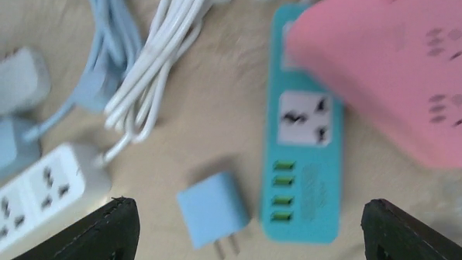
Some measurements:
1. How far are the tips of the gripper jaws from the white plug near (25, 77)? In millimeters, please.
306 millimeters
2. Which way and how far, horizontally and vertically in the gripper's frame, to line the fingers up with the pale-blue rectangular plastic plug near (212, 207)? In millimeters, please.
left by 27 millimeters; down by 84 millimeters
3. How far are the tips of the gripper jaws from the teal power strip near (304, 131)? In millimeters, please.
111 millimeters
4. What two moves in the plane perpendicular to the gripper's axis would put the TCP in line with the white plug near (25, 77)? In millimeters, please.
left by 224 millimeters; down by 28 millimeters
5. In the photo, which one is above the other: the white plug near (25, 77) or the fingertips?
the white plug near (25, 77)
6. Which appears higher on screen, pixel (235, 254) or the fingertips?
the fingertips
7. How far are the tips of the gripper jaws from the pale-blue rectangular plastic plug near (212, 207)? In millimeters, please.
127 millimeters
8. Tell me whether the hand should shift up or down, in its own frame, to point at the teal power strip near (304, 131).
down
